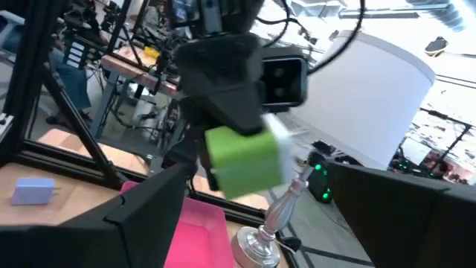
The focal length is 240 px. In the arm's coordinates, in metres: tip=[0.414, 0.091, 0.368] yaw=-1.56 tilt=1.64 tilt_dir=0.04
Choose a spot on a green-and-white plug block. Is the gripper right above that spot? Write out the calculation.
Green-and-white plug block: at (251, 159)
Spot straight below the gripper: (259, 173)
Gap right in the picture ~ -0.005 m
Gap up in the picture ~ 0.004 m
Picture right, in the arm's axes = (cos(yaw), sin(yaw)) = (cos(-1.56), sin(-1.56)) = (0.011, -1.000)
Picture up, in the arm's axes = (-sin(yaw), cos(yaw)) = (1.000, 0.011)
Move = gap right * picture right + gap up * picture up = -0.005 * (0.011, -1.000) + 0.004 * (1.000, 0.011) = (0.004, 0.005) m
Goal = tip + move = (0.414, 0.091) + (0.004, 0.005) = (0.418, 0.096) m
Length of the move = sqrt(0.004**2 + 0.005**2) = 0.006 m
Lined up (within 0.02 m)? 0.006 < 0.02, so yes
